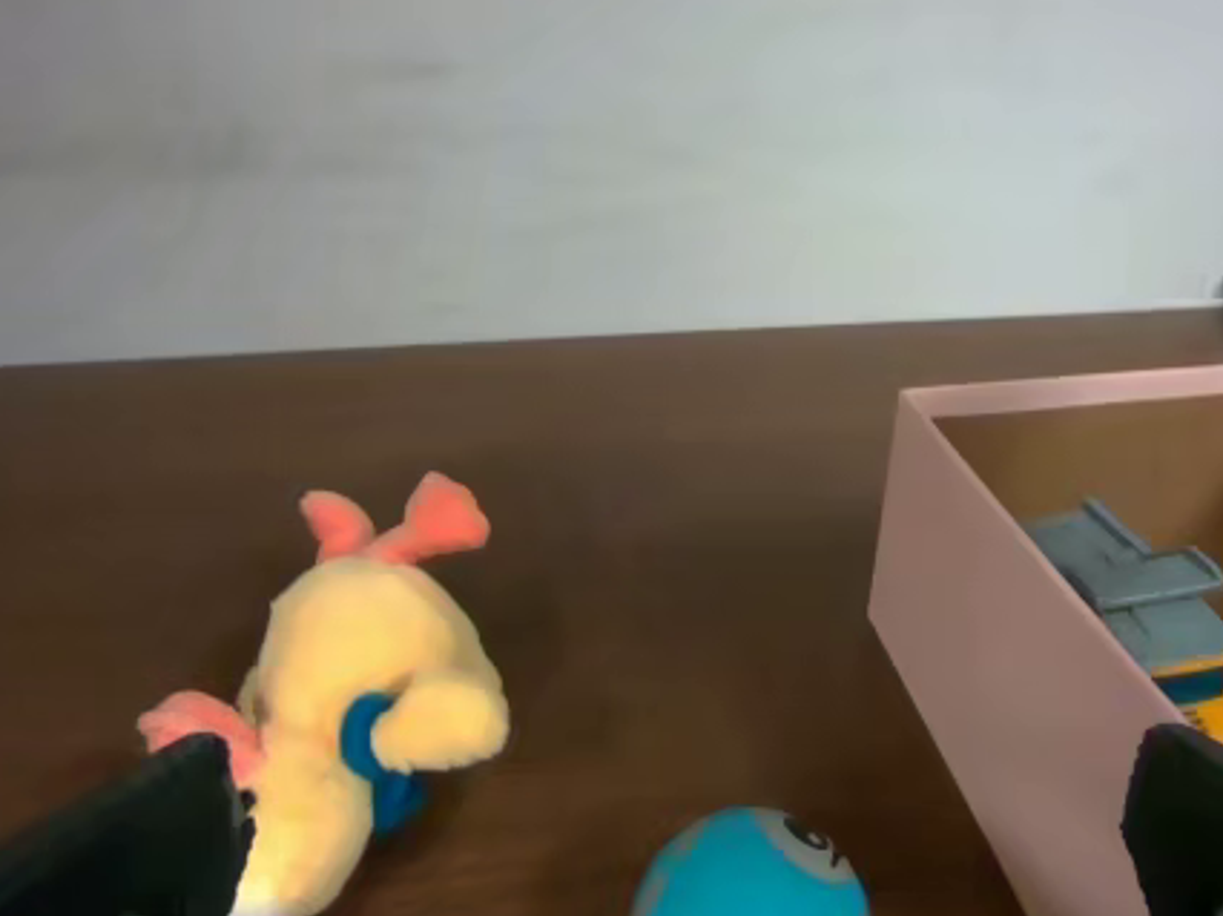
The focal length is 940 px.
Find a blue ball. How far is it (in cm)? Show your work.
Position in the image: (753, 894)
Edge pixels: (641, 885), (859, 885)
Apparent span = 859 − 641 = 218 px
True span ≈ 5.1 cm
Depth = focal length × true span ÷ apparent span = 940 × 5.1 ÷ 218 = 22.0 cm
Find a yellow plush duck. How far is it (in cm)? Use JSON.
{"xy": [368, 696], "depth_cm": 26.7}
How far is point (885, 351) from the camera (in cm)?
61.3
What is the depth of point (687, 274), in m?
0.62
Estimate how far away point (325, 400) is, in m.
0.54
